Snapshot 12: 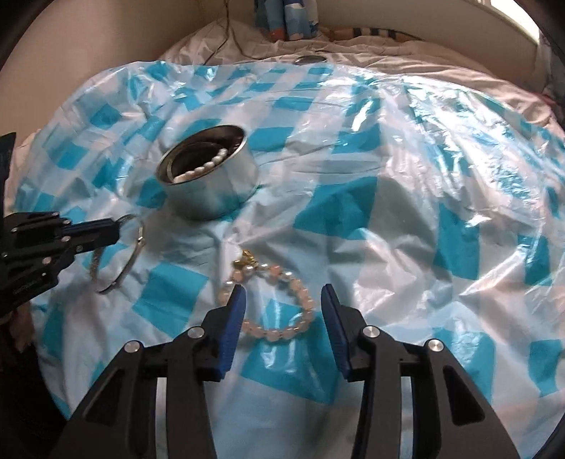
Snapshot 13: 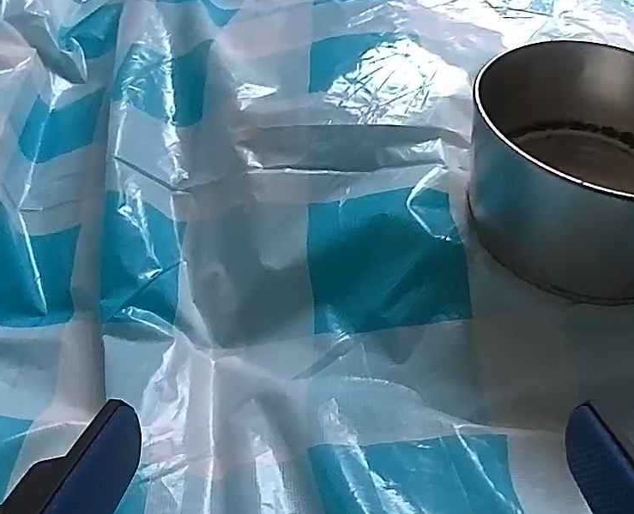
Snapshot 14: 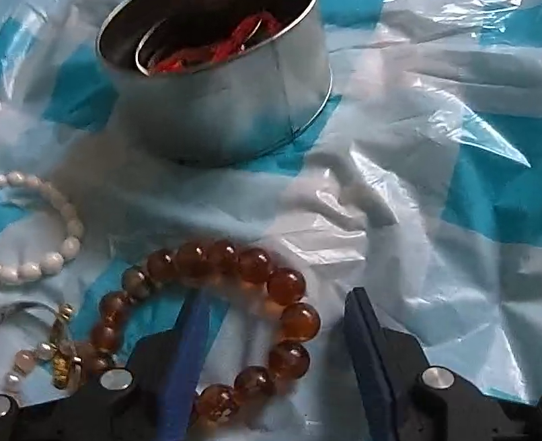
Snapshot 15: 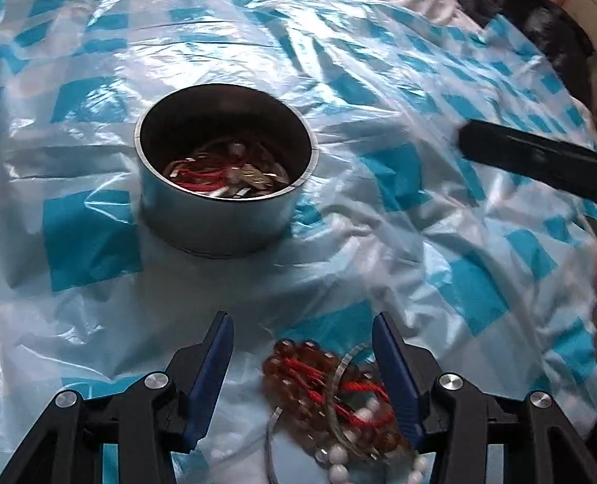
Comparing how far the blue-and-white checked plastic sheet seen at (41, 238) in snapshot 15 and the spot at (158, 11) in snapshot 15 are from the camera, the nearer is the blue-and-white checked plastic sheet seen at (41, 238) in snapshot 15.
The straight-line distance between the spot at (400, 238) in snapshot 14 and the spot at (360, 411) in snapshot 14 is six centimetres.
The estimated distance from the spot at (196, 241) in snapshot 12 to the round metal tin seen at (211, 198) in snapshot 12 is four centimetres.
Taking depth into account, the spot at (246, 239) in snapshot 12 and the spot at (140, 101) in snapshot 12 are forty-five centimetres apart.
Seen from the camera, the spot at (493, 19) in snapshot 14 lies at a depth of nineteen centimetres.
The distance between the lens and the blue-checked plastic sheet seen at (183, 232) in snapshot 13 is twenty-one centimetres.
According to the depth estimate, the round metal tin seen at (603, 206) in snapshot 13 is thirteen centimetres from the camera.
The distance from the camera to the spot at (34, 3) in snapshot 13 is thirty-one centimetres.
